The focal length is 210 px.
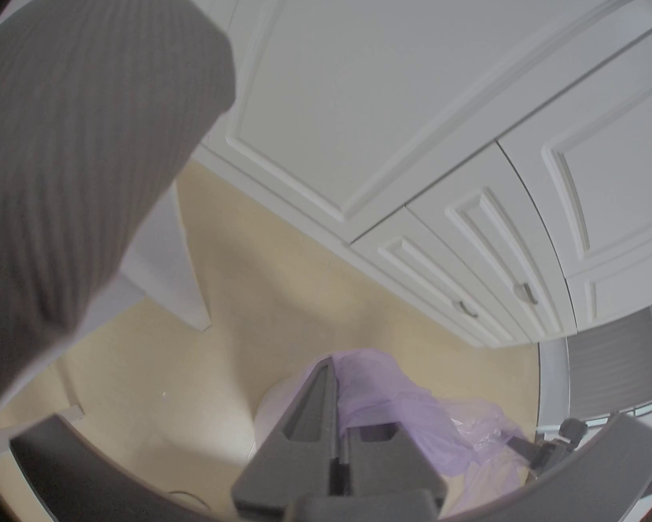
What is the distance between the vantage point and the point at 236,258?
0.441 m

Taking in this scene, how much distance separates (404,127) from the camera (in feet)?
0.795

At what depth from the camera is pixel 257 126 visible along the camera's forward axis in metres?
0.321

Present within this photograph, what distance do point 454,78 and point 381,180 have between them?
0.190 metres

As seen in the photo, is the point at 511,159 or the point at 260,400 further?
the point at 260,400

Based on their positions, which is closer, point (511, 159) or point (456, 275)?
point (511, 159)

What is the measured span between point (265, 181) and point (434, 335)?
71.8 cm

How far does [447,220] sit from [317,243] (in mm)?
329

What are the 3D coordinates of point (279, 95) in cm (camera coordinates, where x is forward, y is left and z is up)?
(26.3, 7.5, 25.4)

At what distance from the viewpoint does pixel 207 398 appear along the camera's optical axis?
0.316 m

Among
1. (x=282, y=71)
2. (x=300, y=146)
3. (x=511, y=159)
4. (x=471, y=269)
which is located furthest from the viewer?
(x=471, y=269)

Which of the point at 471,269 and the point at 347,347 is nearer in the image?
the point at 471,269

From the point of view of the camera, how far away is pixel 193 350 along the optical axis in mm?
338

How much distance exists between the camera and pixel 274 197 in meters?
0.469

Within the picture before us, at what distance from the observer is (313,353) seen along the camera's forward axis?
45.0 centimetres

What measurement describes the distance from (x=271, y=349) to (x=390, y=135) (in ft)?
1.465

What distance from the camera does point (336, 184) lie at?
36.9 centimetres

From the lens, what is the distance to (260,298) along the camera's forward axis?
43.8 cm

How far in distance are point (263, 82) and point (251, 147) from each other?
0.442 ft

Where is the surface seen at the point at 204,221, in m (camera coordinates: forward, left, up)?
(0.432, 0.278, 0.088)

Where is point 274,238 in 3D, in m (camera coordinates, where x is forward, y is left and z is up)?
(0.502, 0.127, 0.056)

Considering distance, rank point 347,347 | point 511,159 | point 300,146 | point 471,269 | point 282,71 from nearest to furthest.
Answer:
point 511,159, point 282,71, point 300,146, point 471,269, point 347,347

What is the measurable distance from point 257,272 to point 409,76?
0.448 m
